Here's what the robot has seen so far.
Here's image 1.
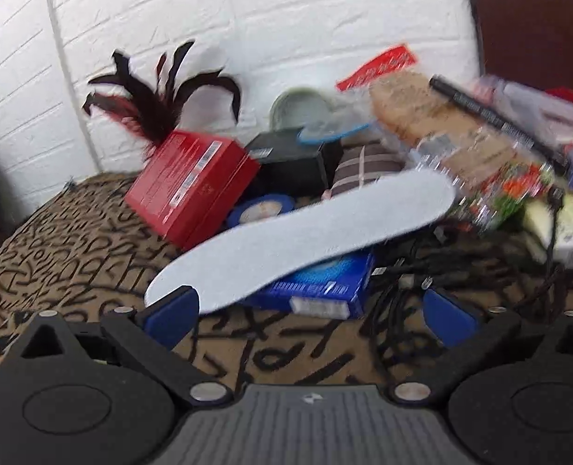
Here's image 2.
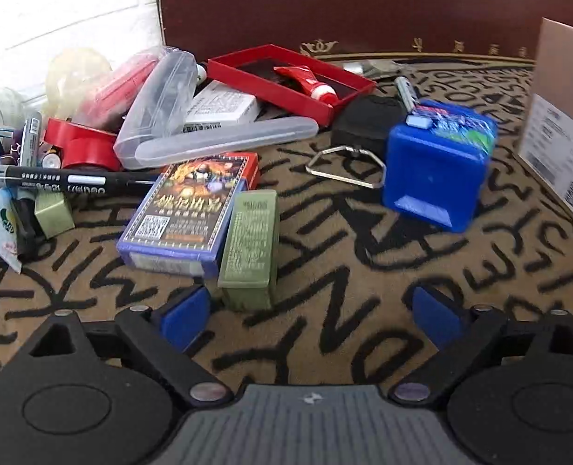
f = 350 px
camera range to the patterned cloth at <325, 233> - 179mm
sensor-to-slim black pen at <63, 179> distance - 181mm
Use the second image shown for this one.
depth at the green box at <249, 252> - 154mm
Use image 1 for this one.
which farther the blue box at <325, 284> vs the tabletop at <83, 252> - the tabletop
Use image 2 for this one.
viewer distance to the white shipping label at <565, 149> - 164mm
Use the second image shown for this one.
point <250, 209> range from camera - 171mm
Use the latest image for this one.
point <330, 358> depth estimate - 130mm
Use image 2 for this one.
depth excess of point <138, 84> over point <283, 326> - 131mm
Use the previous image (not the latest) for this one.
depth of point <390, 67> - 361mm
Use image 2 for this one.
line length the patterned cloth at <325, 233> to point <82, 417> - 145mm
